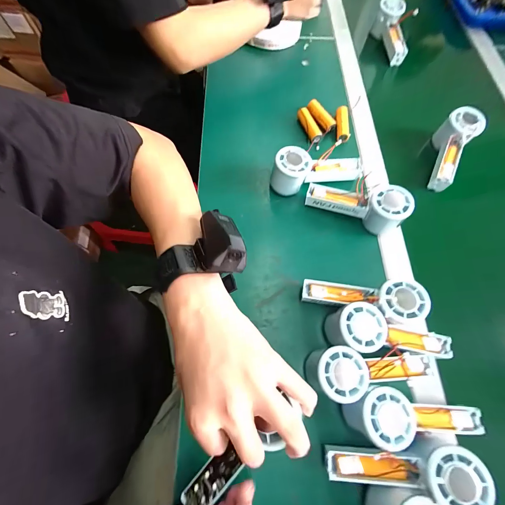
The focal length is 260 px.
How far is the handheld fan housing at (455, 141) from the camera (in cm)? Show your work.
Edges: (476, 108), (427, 189)
Actual size ≈ 16.9 cm
Apparent size = √((476 − 427)² + (189 − 108)²) = 95 px
Depth = focal length × actual size / apparent size = 260 × 16.9 / 95 = 46.3 cm
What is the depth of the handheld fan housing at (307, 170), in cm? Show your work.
Edges: (274, 160), (358, 176)
Actual size ≈ 14.3 cm
Apparent size = √((358 − 274)² + (176 − 160)²) = 86 px
Depth = focal length × actual size / apparent size = 260 × 14.3 / 86 = 43.2 cm
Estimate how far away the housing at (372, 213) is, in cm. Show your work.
Edges: (304, 204), (415, 204)
Actual size ≈ 17.5 cm
Apparent size = 415 − 304 = 111 px
Depth = focal length × actual size / apparent size = 260 × 17.5 / 111 = 41.0 cm
